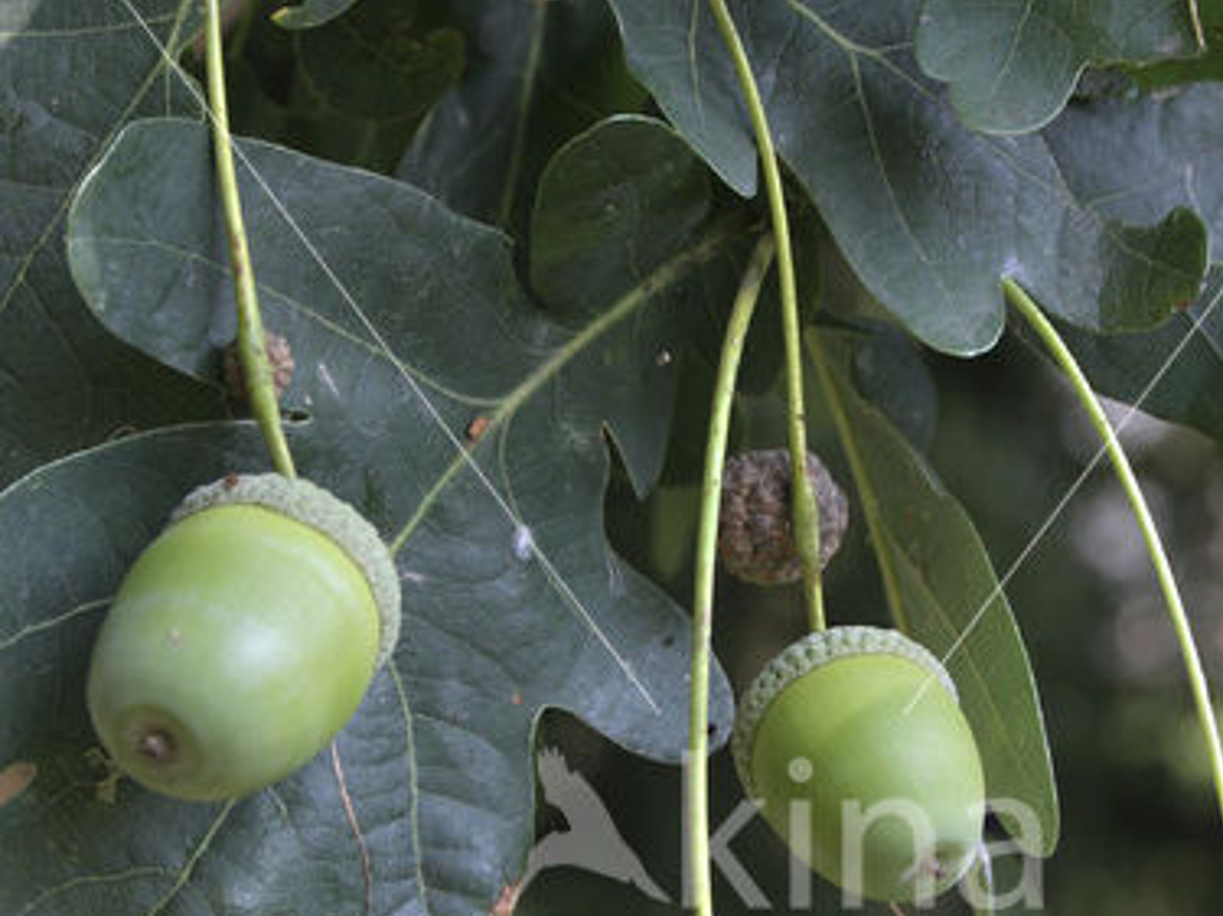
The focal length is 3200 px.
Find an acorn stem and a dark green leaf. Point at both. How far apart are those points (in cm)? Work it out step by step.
Acorn stem: pixel (696, 842), depth: about 22.6 cm
Dark green leaf: pixel (947, 601), depth: about 26.2 cm
Offset across the image: about 2.8 cm
Depth offset = 26.2 - 22.6 = 3.6 cm
Distance = sqrt(offset across the image^2 + depth offset^2) = sqrt(2.8^2 + 3.6^2) = 4.6 cm
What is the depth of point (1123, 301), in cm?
24.7
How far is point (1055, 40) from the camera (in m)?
0.239
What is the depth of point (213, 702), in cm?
20.3
